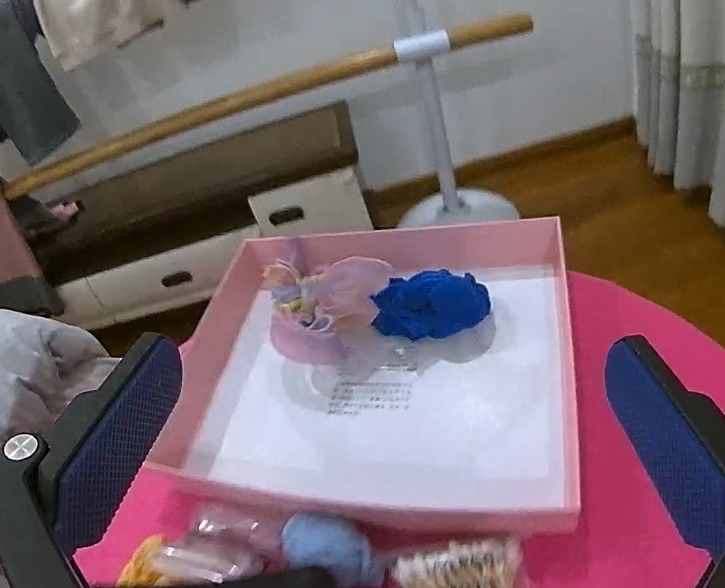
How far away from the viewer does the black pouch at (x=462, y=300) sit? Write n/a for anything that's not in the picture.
n/a

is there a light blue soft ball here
Yes

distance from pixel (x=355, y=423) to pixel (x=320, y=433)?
27 millimeters

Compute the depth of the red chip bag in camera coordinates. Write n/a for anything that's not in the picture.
n/a

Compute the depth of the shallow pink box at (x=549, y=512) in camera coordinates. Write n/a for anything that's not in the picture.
244 millimeters

